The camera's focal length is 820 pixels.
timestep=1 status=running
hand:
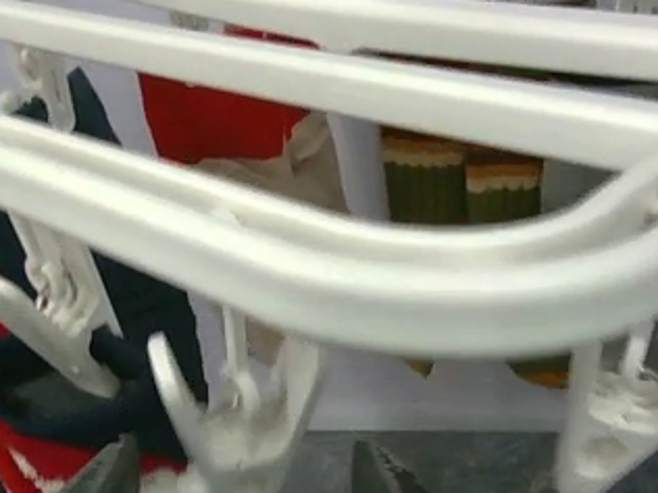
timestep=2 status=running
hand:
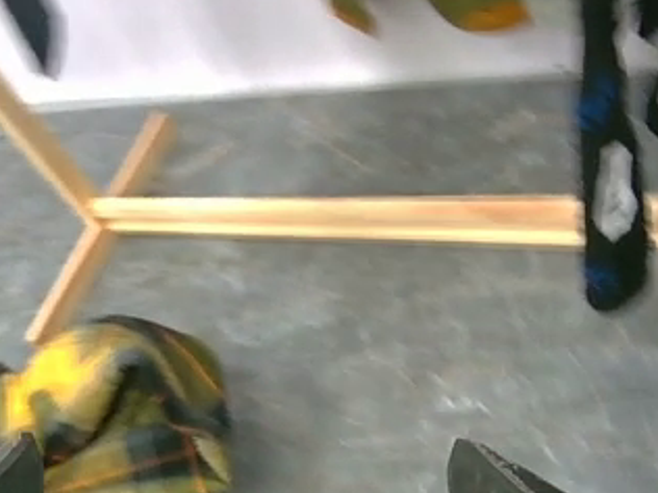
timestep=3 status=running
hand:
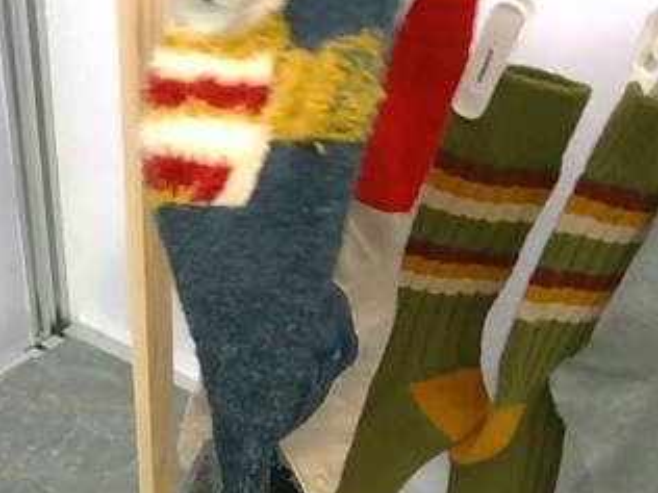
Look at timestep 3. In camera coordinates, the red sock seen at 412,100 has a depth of 26.5 centimetres.
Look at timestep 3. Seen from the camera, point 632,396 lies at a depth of 42.8 centimetres.
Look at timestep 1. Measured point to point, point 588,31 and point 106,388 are 17.1 centimetres apart.
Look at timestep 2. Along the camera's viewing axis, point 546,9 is 58.3 centimetres out.
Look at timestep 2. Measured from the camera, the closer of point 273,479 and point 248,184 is point 273,479.
